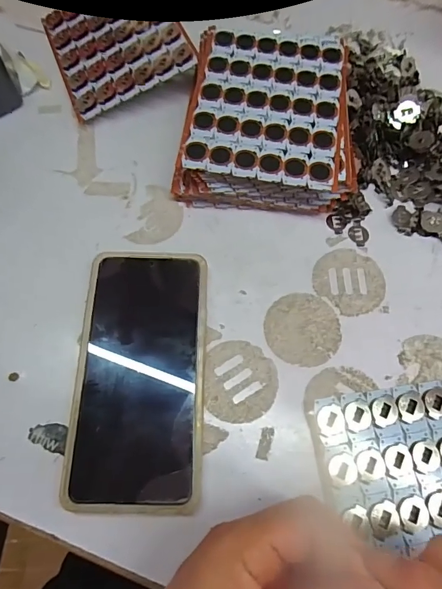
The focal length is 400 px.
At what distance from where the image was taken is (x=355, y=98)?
0.341 m

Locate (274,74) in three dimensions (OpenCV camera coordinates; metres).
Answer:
(0.043, -0.179, 0.324)

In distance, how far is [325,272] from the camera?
11.93 inches

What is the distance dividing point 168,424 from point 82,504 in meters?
0.066

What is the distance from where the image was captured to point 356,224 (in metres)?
0.319

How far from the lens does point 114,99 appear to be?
339mm

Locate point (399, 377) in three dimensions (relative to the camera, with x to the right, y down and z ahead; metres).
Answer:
(0.123, 0.058, 0.274)

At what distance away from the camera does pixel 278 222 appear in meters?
0.316

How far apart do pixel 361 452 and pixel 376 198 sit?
19.8 cm

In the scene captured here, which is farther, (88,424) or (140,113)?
(140,113)

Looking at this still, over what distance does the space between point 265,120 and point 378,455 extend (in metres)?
0.250

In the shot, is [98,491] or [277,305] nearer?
[98,491]

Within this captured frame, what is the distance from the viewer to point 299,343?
11.11 inches

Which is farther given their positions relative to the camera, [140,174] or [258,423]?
[140,174]

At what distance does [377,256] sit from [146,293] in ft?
0.587

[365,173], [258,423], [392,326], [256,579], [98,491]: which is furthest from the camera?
[365,173]

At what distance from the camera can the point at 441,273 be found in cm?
30.3

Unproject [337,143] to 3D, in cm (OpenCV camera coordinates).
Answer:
(8.7, -11.4, 29.8)

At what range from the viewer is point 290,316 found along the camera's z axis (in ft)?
0.949

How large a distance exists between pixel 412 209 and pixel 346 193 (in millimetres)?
61

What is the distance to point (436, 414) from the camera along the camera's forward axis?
0.261 metres

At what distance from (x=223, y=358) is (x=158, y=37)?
0.288 m

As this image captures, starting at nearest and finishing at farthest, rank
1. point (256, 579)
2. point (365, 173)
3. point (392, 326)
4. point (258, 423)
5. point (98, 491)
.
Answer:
point (256, 579) < point (98, 491) < point (258, 423) < point (392, 326) < point (365, 173)
